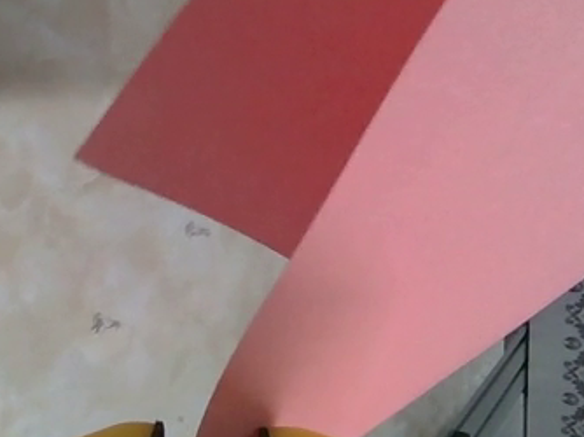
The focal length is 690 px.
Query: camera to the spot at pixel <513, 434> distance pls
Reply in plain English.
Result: 70.4 centimetres or so.
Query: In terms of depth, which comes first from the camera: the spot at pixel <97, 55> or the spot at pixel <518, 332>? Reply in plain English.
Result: The spot at pixel <97, 55> is closer to the camera.
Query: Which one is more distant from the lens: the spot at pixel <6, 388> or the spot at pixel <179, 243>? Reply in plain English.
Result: The spot at pixel <179, 243> sits farther back.
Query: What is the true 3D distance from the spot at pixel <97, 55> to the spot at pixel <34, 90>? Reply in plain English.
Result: Somewhere around 2.7 centimetres.
